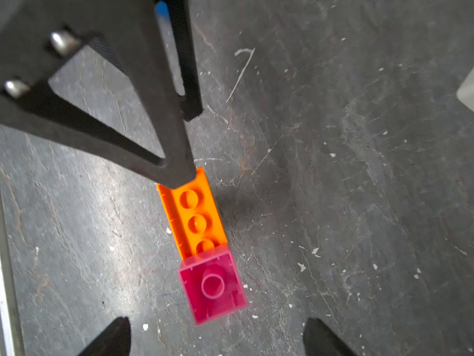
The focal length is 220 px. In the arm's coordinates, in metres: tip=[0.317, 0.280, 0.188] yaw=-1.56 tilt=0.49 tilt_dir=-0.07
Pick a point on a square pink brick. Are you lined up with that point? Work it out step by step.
Square pink brick: pixel (213, 288)
Spot straight below the gripper: (220, 296)
Offset right in the picture ≈ -0.005 m
Offset up in the picture ≈ 0.004 m
Picture right, in the arm's axes = (cos(yaw), sin(yaw)) = (cos(-1.56), sin(-1.56)) = (0.011, -1.000)
Picture up, in the arm's axes = (-sin(yaw), cos(yaw)) = (1.000, 0.011)
Move = offset right · picture right + offset up · picture up = -0.005 · (0.011, -1.000) + 0.004 · (1.000, 0.011) = (0.004, 0.005) m
Target = tip + move = (0.317, 0.280) + (0.004, 0.005) = (0.321, 0.285) m
Length of the move = √(0.004² + 0.005²) = 0.006 m
Lined up (within 0.02 m)? 0.006 < 0.02, so yes
